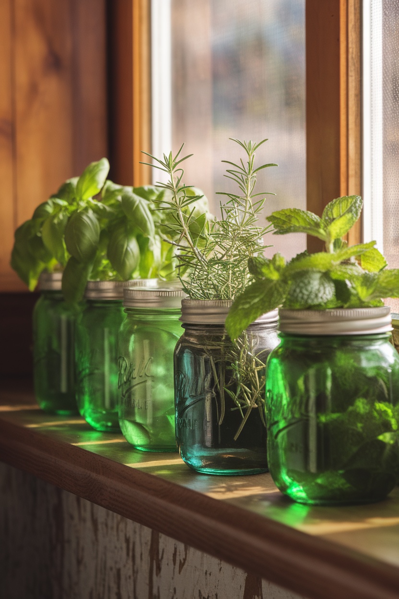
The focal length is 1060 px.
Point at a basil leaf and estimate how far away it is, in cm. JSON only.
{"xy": [26, 256], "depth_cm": 103.0}
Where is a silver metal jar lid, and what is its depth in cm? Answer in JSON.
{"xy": [335, 321], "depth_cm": 65.2}
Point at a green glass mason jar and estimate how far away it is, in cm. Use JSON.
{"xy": [222, 390], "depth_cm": 73.8}
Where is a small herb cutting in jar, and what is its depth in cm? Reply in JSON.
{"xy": [218, 264], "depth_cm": 76.7}
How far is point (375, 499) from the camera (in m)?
0.671
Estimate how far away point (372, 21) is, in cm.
86.2
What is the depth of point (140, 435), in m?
0.828
